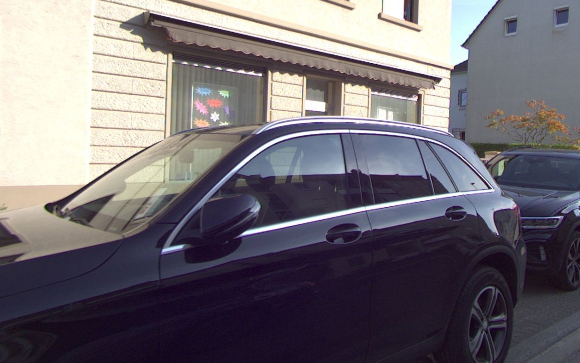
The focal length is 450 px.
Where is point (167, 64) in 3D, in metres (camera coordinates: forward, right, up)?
(7.69, -2.10, 1.93)

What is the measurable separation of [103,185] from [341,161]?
151cm

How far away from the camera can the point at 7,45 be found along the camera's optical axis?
6261mm

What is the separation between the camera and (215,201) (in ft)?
11.2

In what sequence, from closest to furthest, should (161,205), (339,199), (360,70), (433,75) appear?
(161,205), (339,199), (360,70), (433,75)

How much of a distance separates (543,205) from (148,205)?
13.6 feet

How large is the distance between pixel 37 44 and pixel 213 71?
3.21 m

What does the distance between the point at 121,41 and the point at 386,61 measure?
6.43 m

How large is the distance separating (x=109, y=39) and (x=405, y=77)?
7015mm

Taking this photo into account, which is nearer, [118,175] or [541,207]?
[118,175]

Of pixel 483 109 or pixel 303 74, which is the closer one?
pixel 303 74

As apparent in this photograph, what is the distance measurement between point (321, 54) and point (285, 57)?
0.98 meters

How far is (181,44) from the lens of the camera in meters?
7.80

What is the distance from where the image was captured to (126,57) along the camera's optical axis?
23.9 feet

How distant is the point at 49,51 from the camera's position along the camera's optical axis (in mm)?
6557

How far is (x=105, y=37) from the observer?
702cm

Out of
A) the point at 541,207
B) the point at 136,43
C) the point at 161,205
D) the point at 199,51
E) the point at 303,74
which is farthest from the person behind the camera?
the point at 303,74

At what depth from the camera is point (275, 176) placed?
3.27m

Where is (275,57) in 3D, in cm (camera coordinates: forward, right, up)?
(866, -28, 232)

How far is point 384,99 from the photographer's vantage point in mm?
11930

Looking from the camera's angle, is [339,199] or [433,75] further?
[433,75]

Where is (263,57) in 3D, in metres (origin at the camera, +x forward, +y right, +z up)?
(8.81, -0.51, 2.37)

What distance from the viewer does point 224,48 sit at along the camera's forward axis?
821 cm
